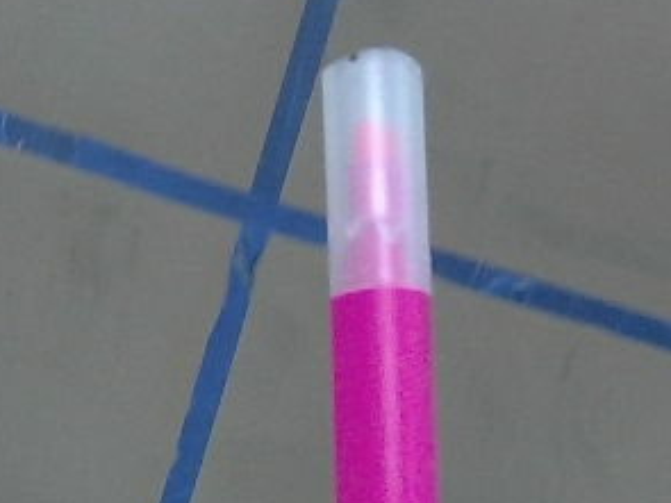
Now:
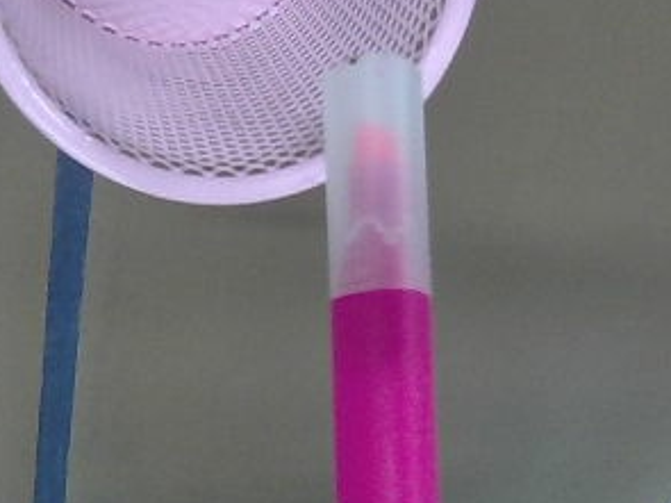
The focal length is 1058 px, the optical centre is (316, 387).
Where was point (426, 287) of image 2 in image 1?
moved
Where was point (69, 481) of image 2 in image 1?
[334, 34]
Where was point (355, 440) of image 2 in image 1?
moved
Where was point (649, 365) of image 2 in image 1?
out of view
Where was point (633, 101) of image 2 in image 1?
out of view
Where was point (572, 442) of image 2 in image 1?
out of view
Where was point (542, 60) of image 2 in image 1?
out of view
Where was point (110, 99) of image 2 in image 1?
out of view
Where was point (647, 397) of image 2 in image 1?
out of view
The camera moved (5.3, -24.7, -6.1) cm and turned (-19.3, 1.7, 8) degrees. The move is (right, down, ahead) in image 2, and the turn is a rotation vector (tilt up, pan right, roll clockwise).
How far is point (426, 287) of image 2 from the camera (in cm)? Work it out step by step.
In image 1: it moved, so can't triangulate
Depth ≈ 15.4 cm
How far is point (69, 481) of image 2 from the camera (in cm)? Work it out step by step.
In image 1: (334, 34)
Lens distortion: small
Corrected for the turn = (334, 34) rotated by (19.3, -1.7, -8) degrees = (215, -428)
Shift in y = -428 − 481 = -909 px
Pixels from centre = -428 − 387 = -815 px
Depth = (focal length × move down − pixels from centre × move ahead) ÷ shift = (1058 × (-24.7) − (-815) × (-6.1)) ÷ (-909) = (-26132.6 − 4971.5) ÷ (-909) = -31104.1 ÷ (-909) = 34.2 cm
